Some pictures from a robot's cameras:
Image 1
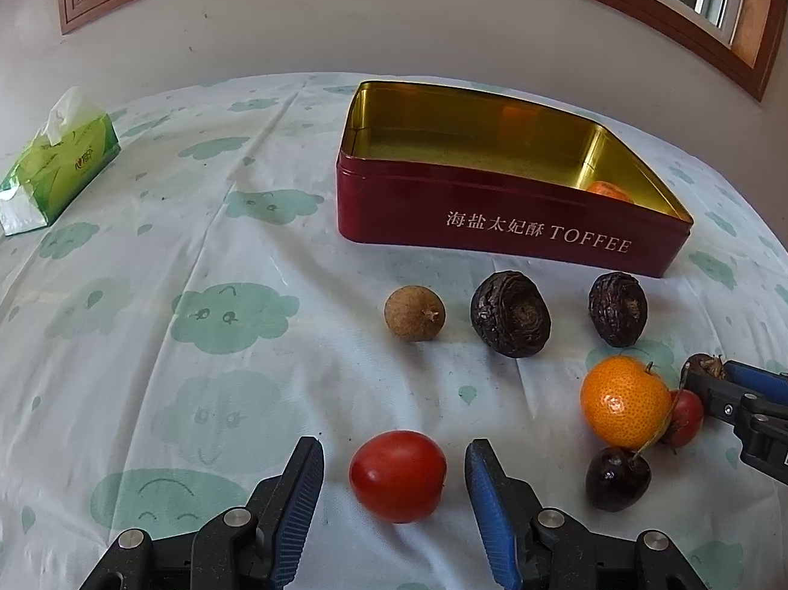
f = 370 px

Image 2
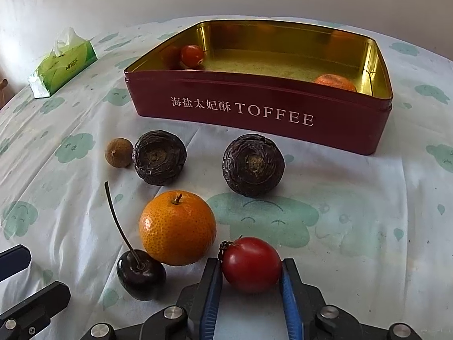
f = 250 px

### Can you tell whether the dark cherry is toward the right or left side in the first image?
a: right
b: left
a

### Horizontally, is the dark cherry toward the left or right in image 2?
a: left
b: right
a

